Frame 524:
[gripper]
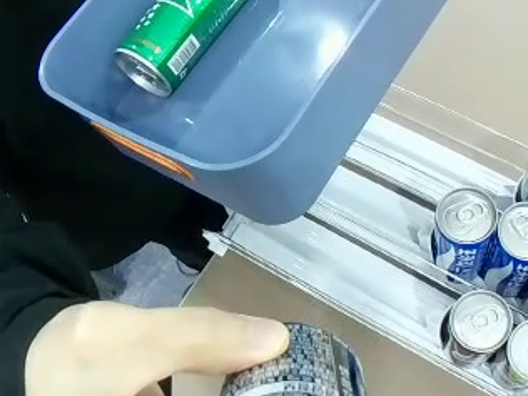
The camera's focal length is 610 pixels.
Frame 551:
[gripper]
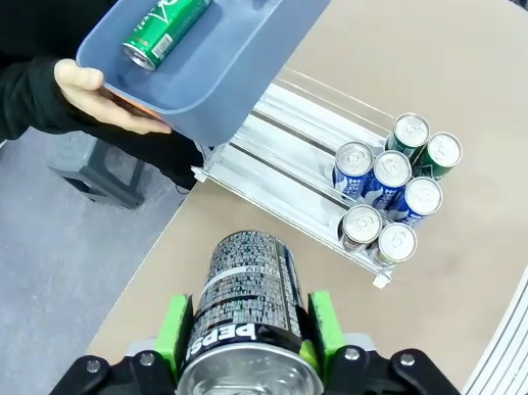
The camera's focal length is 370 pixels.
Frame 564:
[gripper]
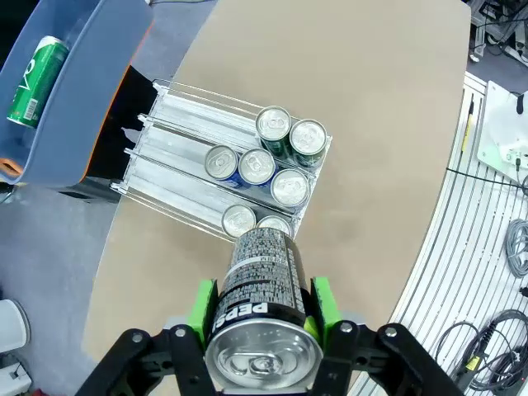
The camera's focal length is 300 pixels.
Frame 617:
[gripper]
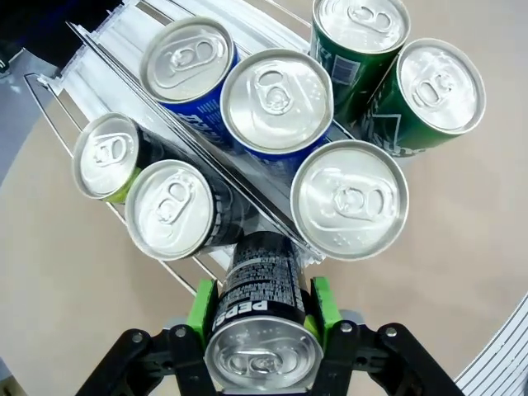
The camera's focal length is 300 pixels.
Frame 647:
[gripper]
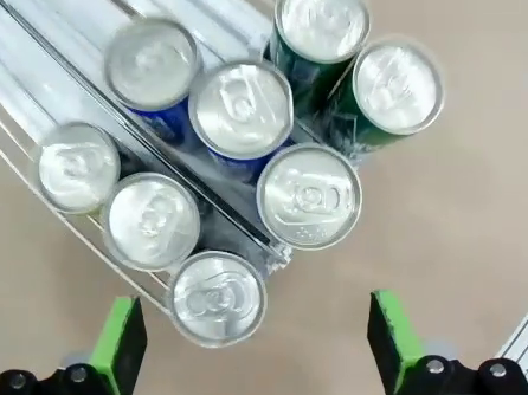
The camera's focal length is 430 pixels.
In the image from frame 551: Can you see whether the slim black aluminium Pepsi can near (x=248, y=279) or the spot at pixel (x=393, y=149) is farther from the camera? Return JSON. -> {"value": "spot at pixel (x=393, y=149)"}
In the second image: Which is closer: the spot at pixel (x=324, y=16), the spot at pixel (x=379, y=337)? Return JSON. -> {"value": "spot at pixel (x=379, y=337)"}
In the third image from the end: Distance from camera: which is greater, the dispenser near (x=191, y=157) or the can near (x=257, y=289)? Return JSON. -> {"value": "dispenser"}
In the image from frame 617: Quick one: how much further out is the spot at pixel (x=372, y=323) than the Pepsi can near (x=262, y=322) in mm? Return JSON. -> {"value_mm": 156}
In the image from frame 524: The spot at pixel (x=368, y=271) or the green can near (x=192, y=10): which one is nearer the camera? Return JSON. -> {"value": "green can near (x=192, y=10)"}
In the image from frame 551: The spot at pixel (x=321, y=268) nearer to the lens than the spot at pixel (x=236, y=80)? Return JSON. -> {"value": false}
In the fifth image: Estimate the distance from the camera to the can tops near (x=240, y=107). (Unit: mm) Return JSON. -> {"value_mm": 207}
